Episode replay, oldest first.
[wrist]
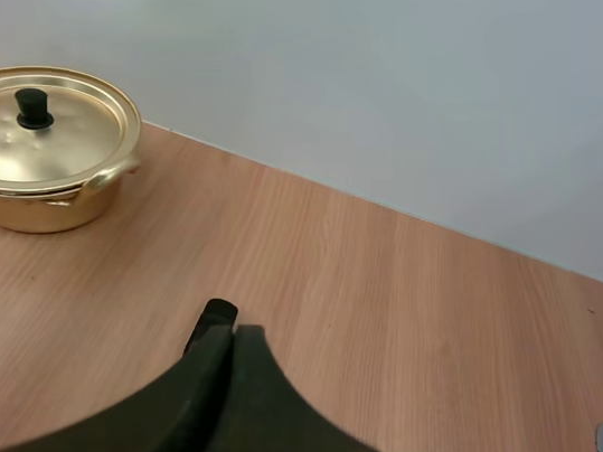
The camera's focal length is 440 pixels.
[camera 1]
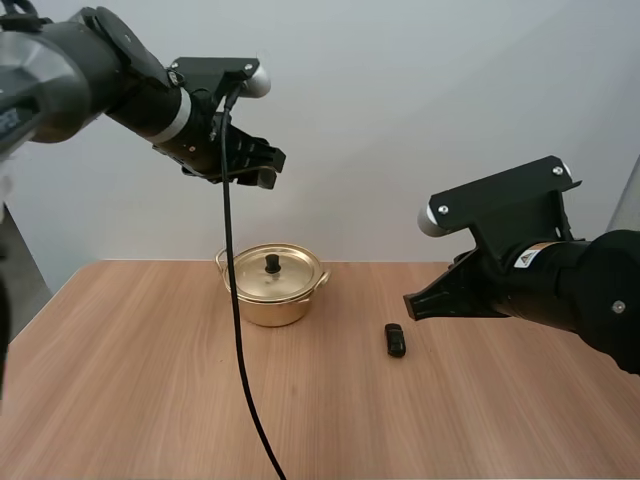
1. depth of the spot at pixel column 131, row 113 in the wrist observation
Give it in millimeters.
around 393 mm
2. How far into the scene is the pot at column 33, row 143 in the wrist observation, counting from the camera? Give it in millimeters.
around 340 mm
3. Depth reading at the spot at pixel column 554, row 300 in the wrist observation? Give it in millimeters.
around 488 mm
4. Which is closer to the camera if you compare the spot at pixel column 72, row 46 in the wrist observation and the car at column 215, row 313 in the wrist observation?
the car at column 215, row 313 in the wrist observation
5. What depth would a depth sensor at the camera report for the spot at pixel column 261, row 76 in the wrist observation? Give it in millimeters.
around 435 mm
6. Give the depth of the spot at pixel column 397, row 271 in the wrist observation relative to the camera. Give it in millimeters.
around 456 mm
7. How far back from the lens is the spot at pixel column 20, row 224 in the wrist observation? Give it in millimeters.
around 353 mm
